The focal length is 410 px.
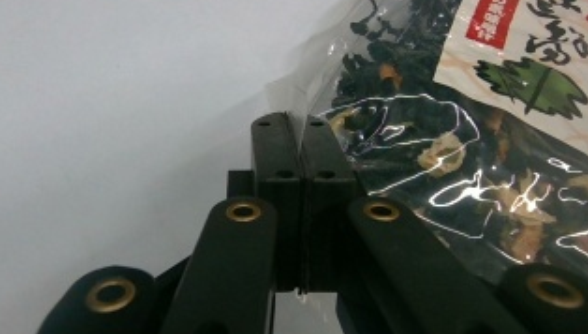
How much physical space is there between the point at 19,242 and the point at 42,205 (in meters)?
0.011

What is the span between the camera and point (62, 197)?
0.106 m

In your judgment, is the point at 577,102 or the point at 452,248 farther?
the point at 577,102

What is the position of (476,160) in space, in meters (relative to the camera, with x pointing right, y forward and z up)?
(0.049, 0.114, 0.002)

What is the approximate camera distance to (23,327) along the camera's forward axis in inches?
3.52

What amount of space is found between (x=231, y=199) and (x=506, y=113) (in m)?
0.088

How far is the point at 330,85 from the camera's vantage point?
0.127 meters

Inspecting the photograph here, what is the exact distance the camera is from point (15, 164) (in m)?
0.108

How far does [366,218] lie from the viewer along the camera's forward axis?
76 mm

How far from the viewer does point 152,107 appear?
127mm

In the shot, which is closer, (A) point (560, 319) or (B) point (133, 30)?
(A) point (560, 319)

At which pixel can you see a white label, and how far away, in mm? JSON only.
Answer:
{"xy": [560, 30], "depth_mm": 158}

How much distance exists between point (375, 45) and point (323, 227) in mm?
76

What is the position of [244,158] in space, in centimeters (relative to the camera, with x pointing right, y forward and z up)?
(-1.6, 12.7, 0.3)

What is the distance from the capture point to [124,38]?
138 mm

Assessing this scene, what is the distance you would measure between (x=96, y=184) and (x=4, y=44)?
6.2 cm

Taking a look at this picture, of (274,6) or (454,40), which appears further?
(274,6)

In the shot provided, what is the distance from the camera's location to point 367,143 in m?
0.115
